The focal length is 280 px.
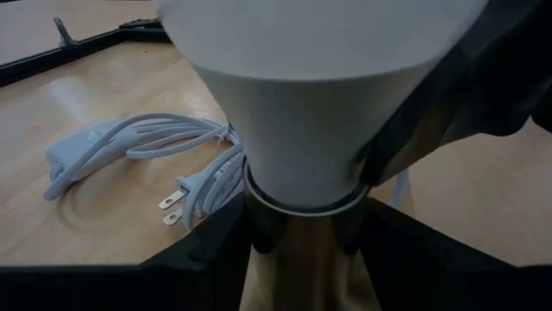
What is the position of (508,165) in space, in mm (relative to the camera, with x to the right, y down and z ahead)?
(164, 5, 196)

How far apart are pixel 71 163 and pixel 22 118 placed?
0.511 ft

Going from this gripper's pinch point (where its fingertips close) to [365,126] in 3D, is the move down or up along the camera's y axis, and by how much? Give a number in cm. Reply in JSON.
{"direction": "up", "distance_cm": 2.5}

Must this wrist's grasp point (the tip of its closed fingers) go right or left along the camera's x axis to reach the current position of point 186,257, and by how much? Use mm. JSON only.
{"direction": "left", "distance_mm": 30}

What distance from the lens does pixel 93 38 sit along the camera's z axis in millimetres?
453

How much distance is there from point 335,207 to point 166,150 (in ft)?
0.515

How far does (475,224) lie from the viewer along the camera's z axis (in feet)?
0.510

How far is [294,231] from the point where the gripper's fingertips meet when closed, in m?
0.033

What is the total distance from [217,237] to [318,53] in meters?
0.049

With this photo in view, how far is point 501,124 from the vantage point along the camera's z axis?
0.097m

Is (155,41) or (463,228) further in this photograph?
(155,41)

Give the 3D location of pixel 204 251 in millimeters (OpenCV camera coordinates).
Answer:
(-17, 21, 63)

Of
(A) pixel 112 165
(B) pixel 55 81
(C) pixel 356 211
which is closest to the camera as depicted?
(C) pixel 356 211

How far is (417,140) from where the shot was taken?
0.066 meters

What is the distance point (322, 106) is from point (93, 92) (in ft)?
1.154

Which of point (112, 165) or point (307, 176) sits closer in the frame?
point (307, 176)

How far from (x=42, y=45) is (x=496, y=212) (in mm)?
629

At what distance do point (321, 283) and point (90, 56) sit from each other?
488 millimetres

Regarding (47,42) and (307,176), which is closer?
(307,176)

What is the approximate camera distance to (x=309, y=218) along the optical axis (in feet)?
0.240

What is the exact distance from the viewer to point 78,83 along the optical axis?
0.337 meters

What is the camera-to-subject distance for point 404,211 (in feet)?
0.537

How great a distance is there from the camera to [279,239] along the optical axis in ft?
0.268

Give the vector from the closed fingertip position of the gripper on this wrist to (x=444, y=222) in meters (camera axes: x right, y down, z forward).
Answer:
(0.084, 0.018, 0.048)

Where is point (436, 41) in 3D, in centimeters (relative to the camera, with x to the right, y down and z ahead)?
(2.6, -1.9, 4.5)

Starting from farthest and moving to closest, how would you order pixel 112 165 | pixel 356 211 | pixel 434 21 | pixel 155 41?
pixel 155 41
pixel 112 165
pixel 356 211
pixel 434 21

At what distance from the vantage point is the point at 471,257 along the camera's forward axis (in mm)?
60
